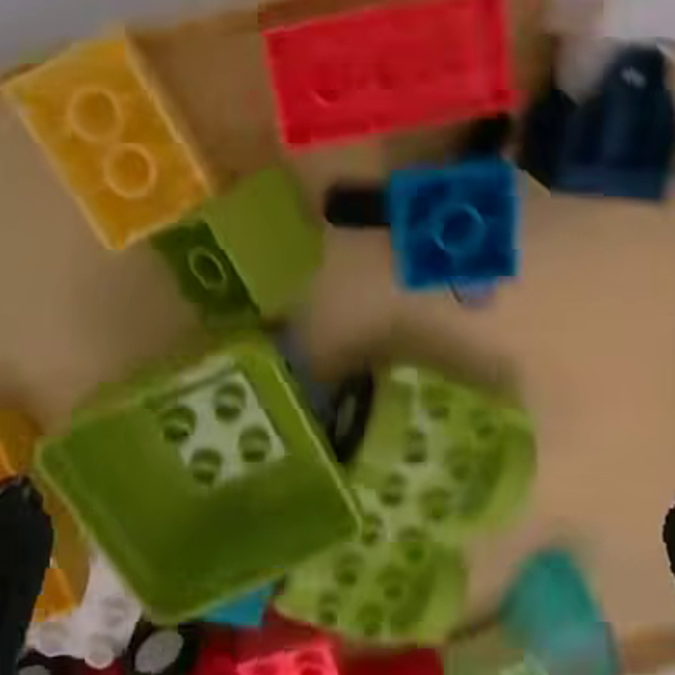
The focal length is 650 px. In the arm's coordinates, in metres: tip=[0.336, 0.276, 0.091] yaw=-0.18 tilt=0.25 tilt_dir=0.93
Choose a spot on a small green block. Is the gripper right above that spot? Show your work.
Small green block: at (263, 243)
Going straight down, the gripper lands at: (313, 308)
Offset right in the image ≈ -0.014 m
Offset up in the image ≈ 0.025 m
Image right, in the arm's axes = (cos(yaw), sin(yaw)) = (cos(-0.18), sin(-0.18)) = (0.984, -0.179)
Image up, in the arm's axes = (-sin(yaw), cos(yaw)) = (0.179, 0.984)
Move = offset right × image right + offset up × image up = -0.014 × (0.984, -0.179) + 0.025 × (0.179, 0.984) = (-0.009, 0.027) m
Target = tip + move = (0.336, 0.276) + (-0.009, 0.027) = (0.327, 0.303) m
Distance to move = √((-0.009)² + 0.027²) = 0.028 m
Lined up (within 0.02 m)? 0.028 ≥ 0.02, so no
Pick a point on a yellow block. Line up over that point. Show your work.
Yellow block: at (108, 140)
Going straight down, the gripper lands at: (313, 308)
Offset right in the image ≈ -0.052 m
Offset up in the image ≈ 0.052 m
Image right, in the arm's axes = (cos(yaw), sin(yaw)) = (cos(-0.18), sin(-0.18)) = (0.984, -0.179)
Image up, in the arm's axes = (-sin(yaw), cos(yaw)) = (0.179, 0.984)
Move = offset right × image right + offset up × image up = -0.052 × (0.984, -0.179) + 0.052 × (0.179, 0.984) = (-0.042, 0.060) m
Target = tip + move = (0.336, 0.276) + (-0.042, 0.060) = (0.294, 0.336) m
Distance to move = √((-0.042)² + 0.060²) = 0.073 m
Lined up to begin with (within 0.02 m)? 0.073 ≥ 0.02, so no
